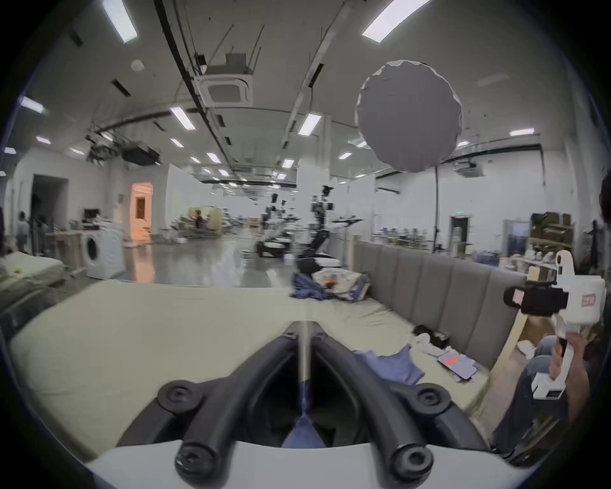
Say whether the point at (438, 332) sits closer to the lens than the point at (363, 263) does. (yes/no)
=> Yes.
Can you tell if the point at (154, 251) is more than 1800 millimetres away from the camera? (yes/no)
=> Yes.
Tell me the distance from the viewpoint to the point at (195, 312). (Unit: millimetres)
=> 751 millimetres.
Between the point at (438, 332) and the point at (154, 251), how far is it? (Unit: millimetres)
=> 5807 millimetres.
